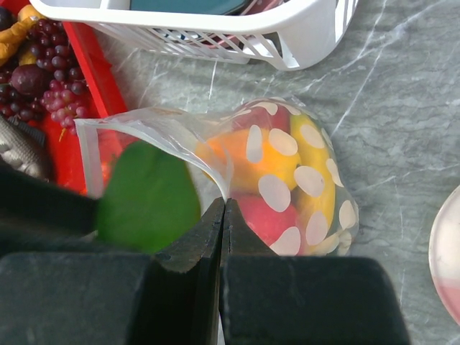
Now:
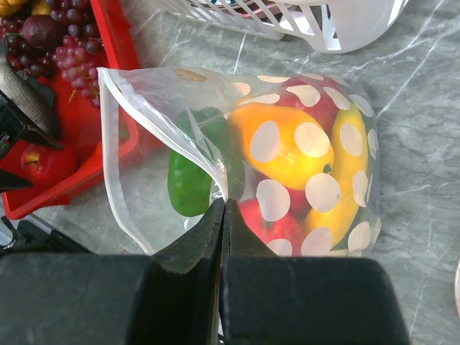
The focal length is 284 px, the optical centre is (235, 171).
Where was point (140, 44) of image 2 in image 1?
[122, 80]
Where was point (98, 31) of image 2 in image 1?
[81, 74]
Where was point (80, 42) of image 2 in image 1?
[65, 85]
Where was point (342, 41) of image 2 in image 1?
[299, 59]
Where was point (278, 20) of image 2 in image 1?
[241, 48]
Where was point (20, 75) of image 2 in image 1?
[11, 121]
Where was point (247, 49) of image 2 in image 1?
[219, 75]
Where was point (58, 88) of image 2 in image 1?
[48, 129]
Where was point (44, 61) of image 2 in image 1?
[33, 106]
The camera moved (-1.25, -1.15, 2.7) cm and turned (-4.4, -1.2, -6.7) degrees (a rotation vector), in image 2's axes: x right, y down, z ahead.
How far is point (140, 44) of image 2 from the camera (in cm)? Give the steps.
Match in image 1: (122, 80)
Lens distortion: small
Corrected for the turn = (122, 80) rotated by (4.4, 1.2, 6.7) degrees = (138, 43)
Parallax in x = 138 − 140 = -2 px, too small to triangulate
Depth by eye ≈ 44.5 cm
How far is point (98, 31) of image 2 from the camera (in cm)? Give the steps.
Match in image 1: (81, 74)
Lens distortion: small
Corrected for the turn = (81, 74) rotated by (4.4, 1.2, 6.7) degrees = (98, 33)
Parallax in y = 33 − 31 = 2 px, too small to triangulate
Depth by eye ≈ 44.1 cm
